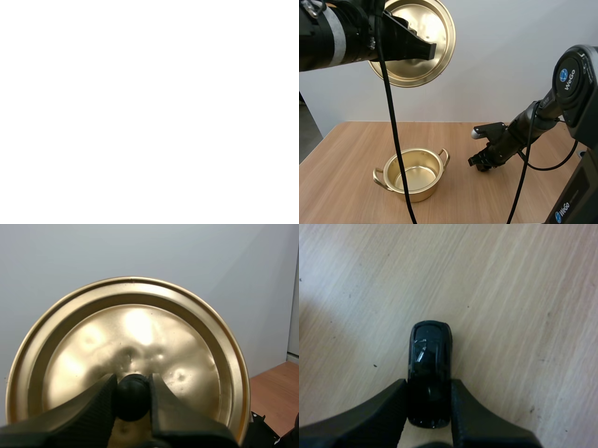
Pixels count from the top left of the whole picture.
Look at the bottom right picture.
How much more distant than pixel (497, 398) is pixel (384, 243)? Answer in a sentence.
Answer: With pixel (497, 398) set to zero depth, pixel (384, 243) sits at 2.9 cm.
From this vantage point, how far off is the car at (429, 373)? Answer in a sentence.
Answer: Looking through the camera, the car at (429, 373) is about 10.7 cm away.
Guess how far pixel (472, 252) is from the lens. Answer in a sentence.
Answer: The camera is separated from pixel (472, 252) by 14.0 cm.
What's the depth of pixel (573, 392) in this frame? Answer in a sentence.
Answer: Pixel (573, 392) lies at roughly 11.7 cm from the camera.
distance camera pixel (368, 340)
Answer in a sentence.
Answer: In this image, the depth of pixel (368, 340) is roughly 13.9 cm.
Any idea how far pixel (368, 340) is from the car at (429, 373)? Answer in a sentence.
Answer: The direct distance between pixel (368, 340) and the car at (429, 373) works out to 6.2 cm.
what depth is pixel (305, 371) at
Answer in a sentence.
Answer: The distance between the camera and pixel (305, 371) comes out to 14.2 cm.
